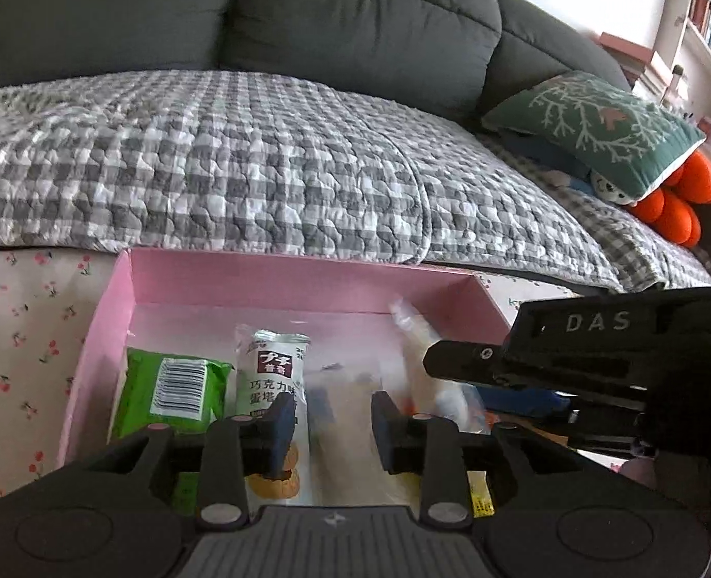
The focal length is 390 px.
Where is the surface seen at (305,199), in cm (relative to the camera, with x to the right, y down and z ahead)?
(-3.9, -7.2, 29.9)

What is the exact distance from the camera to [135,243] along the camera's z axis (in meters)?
0.25

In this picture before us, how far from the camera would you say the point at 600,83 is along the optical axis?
0.67 meters

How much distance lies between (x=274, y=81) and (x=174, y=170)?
42.7cm

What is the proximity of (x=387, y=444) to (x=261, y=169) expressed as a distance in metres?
0.26

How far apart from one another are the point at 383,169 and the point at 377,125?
0.22 m

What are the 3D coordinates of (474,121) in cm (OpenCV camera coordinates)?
(27.2, -38.2, 78.7)

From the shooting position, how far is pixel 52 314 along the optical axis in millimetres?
201

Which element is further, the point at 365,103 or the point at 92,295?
the point at 365,103

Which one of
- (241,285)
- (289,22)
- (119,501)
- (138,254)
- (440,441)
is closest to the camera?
(119,501)

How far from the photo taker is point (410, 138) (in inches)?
20.10

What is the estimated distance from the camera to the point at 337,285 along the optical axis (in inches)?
10.26

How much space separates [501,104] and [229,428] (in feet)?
2.81

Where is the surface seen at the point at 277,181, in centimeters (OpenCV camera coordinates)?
(-6.2, -8.7, 29.6)

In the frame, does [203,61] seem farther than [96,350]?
Yes

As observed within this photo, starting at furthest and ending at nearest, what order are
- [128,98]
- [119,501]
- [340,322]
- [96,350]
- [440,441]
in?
[128,98] > [340,322] > [96,350] > [440,441] > [119,501]

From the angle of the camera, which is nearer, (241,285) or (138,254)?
(138,254)

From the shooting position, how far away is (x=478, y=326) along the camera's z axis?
0.27m

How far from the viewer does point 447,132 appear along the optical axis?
2.103 feet

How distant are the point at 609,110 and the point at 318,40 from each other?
0.56 m

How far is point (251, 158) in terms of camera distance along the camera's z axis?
0.30 meters

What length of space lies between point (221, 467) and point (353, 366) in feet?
0.57

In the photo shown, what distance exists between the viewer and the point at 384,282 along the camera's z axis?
10.58 inches
